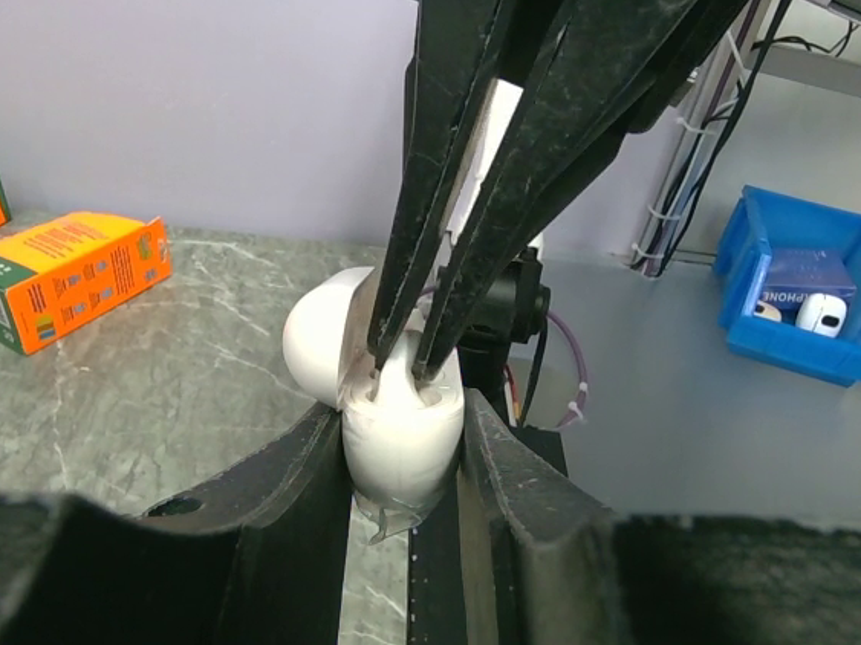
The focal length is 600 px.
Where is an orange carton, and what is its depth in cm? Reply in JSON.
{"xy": [46, 278], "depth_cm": 49.2}
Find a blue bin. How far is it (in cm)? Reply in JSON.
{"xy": [822, 231], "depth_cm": 73.9}
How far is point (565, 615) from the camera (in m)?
0.048
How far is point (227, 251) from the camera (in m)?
0.681
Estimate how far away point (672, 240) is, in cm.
73.6
